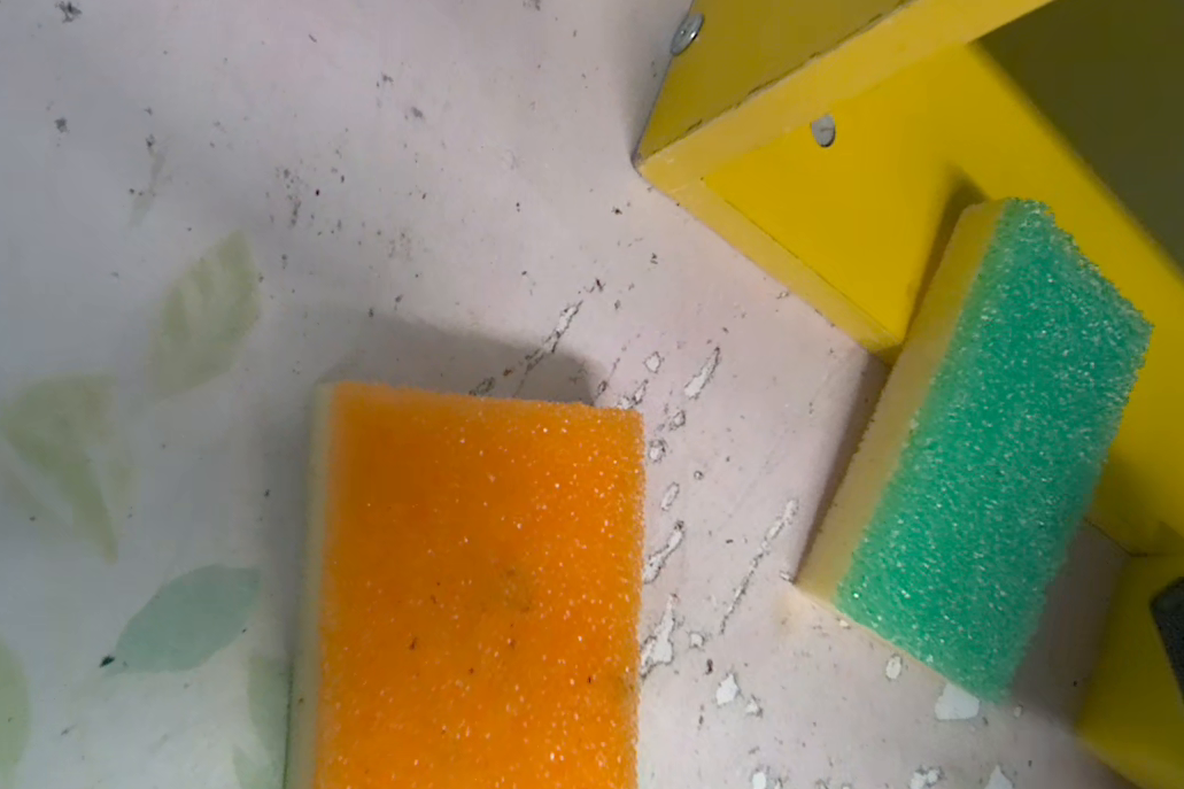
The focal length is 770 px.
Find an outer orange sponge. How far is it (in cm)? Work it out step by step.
Position in the image: (463, 694)
Edges: (294, 709), (635, 718)
Apparent size = sqrt((635 - 294)^2 + (718 - 709)^2) = 341 px
True size ≈ 7.1 cm
Distance from the camera = focal length * true size / apparent size = 770 * 7.1 / 341 = 16.0 cm
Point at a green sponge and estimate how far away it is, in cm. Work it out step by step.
Position in the image: (968, 482)
Edges: (897, 647), (1074, 244)
Apparent size = sqrt((1074 - 897)^2 + (647 - 244)^2) = 440 px
True size ≈ 11.6 cm
Distance from the camera = focal length * true size / apparent size = 770 * 11.6 / 440 = 20.3 cm
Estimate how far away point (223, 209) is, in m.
0.153
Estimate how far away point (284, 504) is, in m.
0.156
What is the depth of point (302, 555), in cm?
15.7
